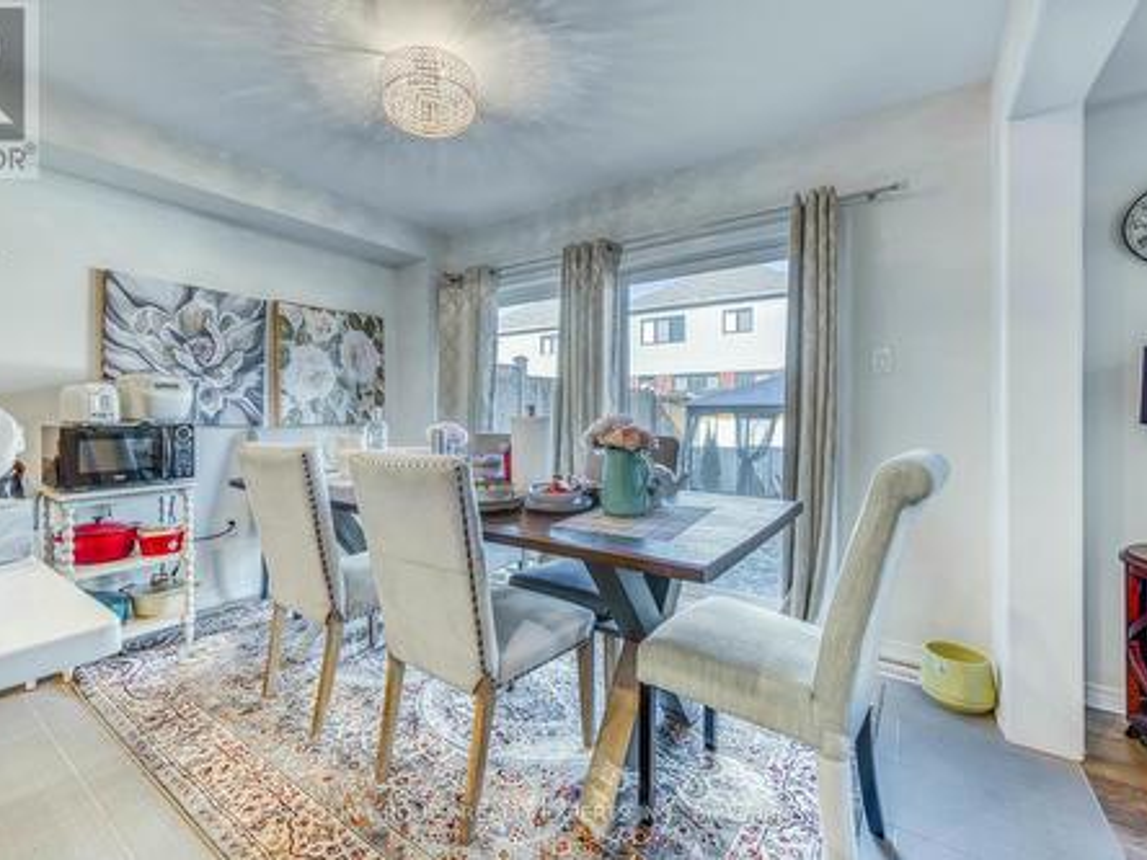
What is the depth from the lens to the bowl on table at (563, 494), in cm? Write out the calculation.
Edges: (523, 497), (594, 497)
True span across the view ~ 24.3 cm
Span in pixels = 594 - 523 = 71 px
Focal length ~ 560 px
Depth = focal length * true span / span in pixels = 560 * 24.3 / 71 = 191.7 cm
